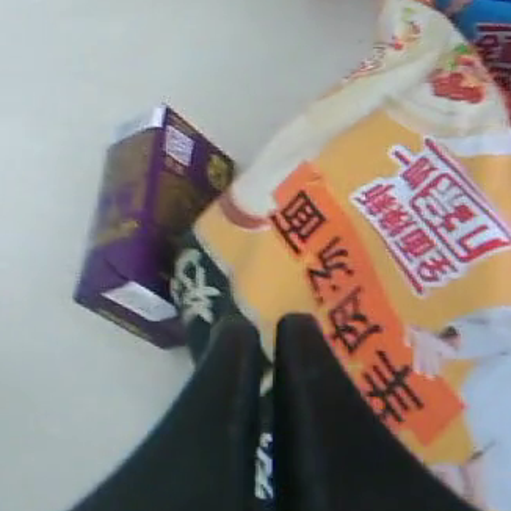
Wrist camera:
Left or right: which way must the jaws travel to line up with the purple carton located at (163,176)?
left

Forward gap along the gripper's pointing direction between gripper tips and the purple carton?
18.7 cm or so.

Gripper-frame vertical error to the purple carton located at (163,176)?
It's 4.1 cm down.

